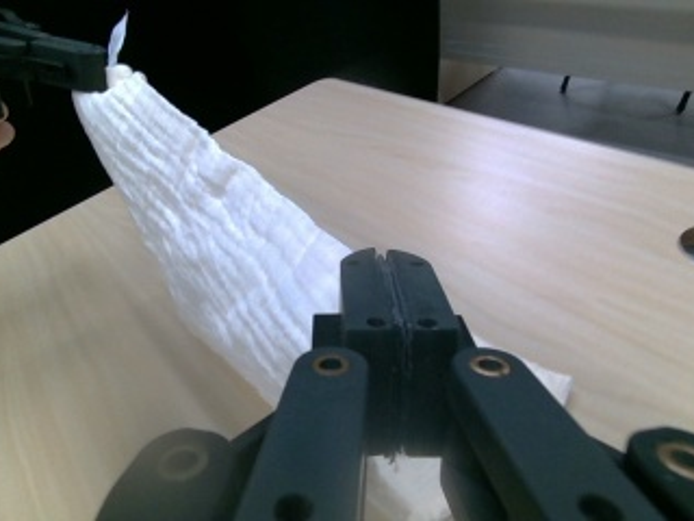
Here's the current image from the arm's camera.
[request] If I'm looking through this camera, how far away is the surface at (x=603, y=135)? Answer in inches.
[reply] 61.3 in
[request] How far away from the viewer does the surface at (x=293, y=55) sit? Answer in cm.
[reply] 101.8 cm
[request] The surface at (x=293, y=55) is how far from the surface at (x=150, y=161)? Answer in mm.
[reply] 873 mm
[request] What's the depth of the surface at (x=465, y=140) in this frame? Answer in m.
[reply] 0.493 m
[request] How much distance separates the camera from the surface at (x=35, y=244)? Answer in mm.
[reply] 510 mm
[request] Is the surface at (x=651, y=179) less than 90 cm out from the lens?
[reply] yep
